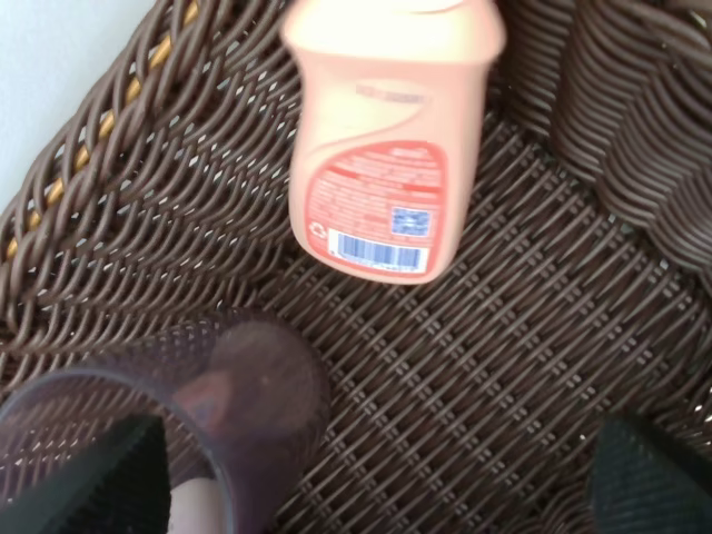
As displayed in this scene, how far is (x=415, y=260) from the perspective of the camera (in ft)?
0.660

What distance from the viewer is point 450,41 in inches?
6.07

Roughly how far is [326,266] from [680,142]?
0.420ft

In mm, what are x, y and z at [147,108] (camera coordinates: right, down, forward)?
(-53, -40, 175)

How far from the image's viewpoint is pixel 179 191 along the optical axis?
20.4 centimetres

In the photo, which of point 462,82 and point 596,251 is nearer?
point 462,82

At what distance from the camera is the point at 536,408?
232 mm

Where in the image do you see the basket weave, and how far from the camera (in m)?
(135, 167), 0.186 m

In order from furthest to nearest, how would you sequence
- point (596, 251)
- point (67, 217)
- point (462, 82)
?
point (596, 251)
point (67, 217)
point (462, 82)

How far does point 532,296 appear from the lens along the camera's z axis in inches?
9.02

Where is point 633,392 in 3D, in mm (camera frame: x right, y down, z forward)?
(90, 41, 221)

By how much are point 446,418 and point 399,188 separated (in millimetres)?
98

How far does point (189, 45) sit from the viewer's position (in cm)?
17.0

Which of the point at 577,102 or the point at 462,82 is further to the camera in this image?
the point at 577,102

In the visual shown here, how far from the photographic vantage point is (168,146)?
18.8cm

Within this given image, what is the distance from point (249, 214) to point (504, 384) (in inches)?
4.15

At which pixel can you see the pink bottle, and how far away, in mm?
(389, 146), 173 mm

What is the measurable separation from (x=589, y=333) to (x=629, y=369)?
0.017 metres

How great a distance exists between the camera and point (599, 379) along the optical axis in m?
0.225

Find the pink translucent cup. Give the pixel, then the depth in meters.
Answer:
(224, 413), 0.174 meters
